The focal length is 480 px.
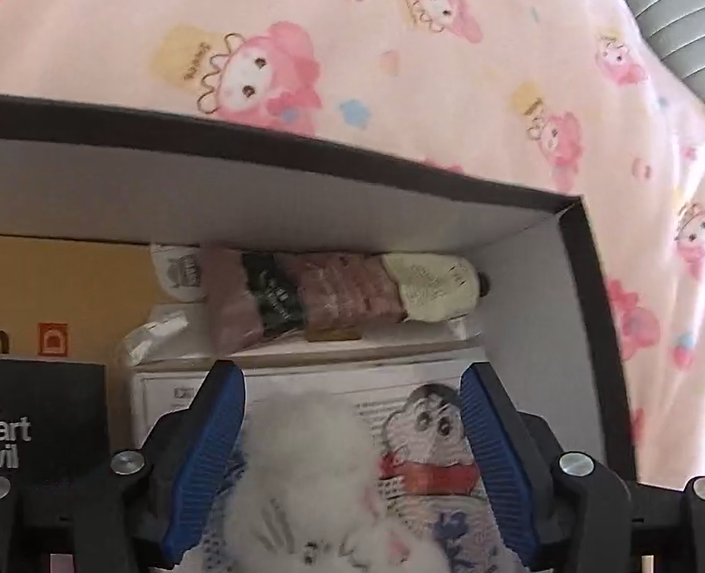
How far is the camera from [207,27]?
0.207 metres

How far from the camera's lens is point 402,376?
18.8 centimetres

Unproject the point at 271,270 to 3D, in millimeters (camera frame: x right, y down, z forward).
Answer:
(-29, -6, 169)

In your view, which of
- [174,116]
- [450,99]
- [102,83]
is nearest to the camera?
[174,116]

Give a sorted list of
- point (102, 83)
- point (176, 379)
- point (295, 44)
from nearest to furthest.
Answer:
point (176, 379)
point (102, 83)
point (295, 44)

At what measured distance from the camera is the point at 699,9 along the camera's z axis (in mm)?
528

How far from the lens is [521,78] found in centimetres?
34.3

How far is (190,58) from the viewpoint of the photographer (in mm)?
199

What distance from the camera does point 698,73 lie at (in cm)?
54.6

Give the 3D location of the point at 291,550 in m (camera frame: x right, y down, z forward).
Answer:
(-0.016, 0.074, 0.117)

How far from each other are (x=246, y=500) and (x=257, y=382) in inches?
1.68

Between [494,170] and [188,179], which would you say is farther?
[494,170]

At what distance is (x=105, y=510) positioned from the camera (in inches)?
2.54

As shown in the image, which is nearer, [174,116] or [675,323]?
[174,116]

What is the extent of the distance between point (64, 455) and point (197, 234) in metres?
0.087

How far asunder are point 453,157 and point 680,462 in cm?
30.0

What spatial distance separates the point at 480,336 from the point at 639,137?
11.40 inches

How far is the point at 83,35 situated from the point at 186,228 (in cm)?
11.7

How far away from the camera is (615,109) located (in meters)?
0.372

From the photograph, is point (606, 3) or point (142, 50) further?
point (606, 3)

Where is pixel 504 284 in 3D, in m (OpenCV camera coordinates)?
(0.075, 0.000, 0.226)

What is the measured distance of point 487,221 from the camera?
0.622ft

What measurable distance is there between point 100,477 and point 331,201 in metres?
0.104
